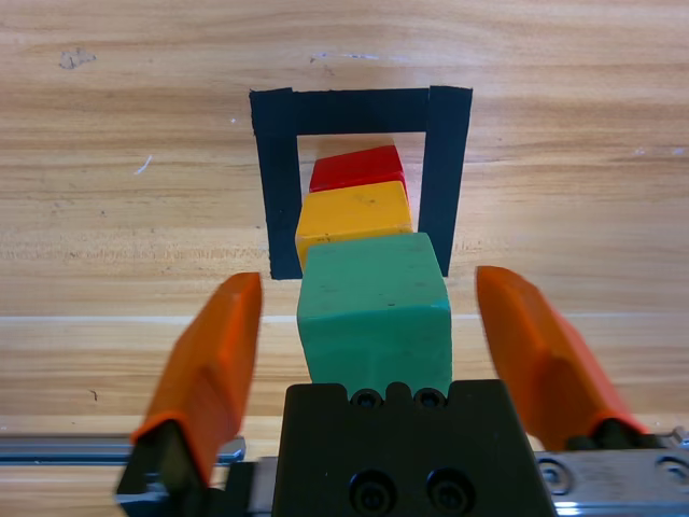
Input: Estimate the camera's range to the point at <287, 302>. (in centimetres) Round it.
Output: 25
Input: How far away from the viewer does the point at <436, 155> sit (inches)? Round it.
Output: 8
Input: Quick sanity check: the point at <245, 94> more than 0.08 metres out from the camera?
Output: Yes.
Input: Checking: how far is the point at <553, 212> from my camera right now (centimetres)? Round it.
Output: 22
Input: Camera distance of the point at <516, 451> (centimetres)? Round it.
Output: 7
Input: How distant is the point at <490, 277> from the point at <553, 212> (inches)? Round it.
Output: 5
